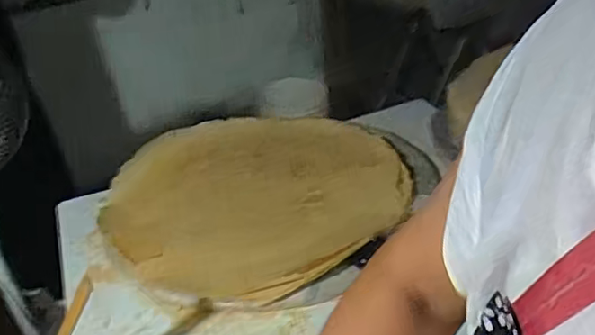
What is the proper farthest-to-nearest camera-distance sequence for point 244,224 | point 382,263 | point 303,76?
point 303,76, point 244,224, point 382,263

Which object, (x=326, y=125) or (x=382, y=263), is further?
(x=326, y=125)

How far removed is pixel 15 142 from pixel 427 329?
1012 millimetres

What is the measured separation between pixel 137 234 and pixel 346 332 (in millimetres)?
717

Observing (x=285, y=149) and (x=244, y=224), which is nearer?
(x=244, y=224)

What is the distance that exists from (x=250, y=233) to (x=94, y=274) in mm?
314

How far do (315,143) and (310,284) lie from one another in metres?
0.446

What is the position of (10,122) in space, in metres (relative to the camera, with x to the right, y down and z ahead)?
(-0.568, -0.090, 1.116)

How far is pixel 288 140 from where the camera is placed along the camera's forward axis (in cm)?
130.6

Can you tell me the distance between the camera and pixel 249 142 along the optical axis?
1.297 metres

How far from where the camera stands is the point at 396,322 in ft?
1.301

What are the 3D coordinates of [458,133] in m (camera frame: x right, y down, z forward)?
(0.349, -0.073, 1.220)

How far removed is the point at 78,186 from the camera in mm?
2682

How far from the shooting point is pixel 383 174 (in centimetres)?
113.4

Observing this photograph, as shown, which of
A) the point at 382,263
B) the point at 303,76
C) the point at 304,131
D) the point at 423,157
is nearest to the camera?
the point at 382,263

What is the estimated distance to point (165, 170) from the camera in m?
1.196

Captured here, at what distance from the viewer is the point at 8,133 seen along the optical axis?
3.681 ft

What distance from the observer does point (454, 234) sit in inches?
12.96

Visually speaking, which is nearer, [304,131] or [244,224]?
[244,224]

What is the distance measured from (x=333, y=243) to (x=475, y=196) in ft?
2.419

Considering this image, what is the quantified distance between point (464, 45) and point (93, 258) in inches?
73.96

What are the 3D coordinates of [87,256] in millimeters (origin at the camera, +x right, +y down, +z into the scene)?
(-421, 178, 1133)

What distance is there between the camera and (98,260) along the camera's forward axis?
1.089m
